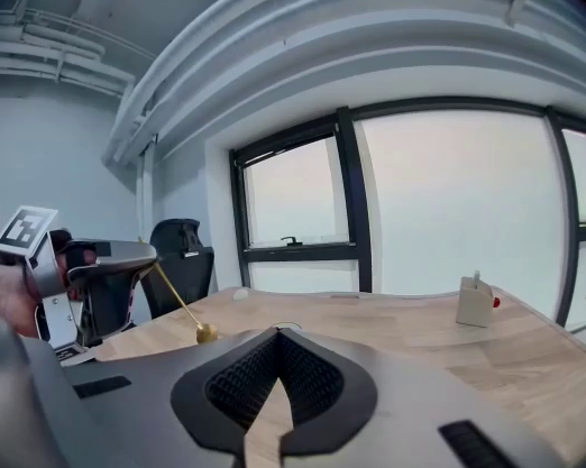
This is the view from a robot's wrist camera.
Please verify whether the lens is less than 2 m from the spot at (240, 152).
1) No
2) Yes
2)
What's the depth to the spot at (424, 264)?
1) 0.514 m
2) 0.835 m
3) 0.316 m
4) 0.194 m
2)
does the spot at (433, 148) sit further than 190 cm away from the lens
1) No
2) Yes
1)
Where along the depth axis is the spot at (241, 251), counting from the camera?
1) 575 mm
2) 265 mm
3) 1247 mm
3)
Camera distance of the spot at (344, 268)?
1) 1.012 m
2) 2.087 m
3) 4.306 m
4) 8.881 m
1)
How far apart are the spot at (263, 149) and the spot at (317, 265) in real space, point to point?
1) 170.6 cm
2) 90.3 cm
2)
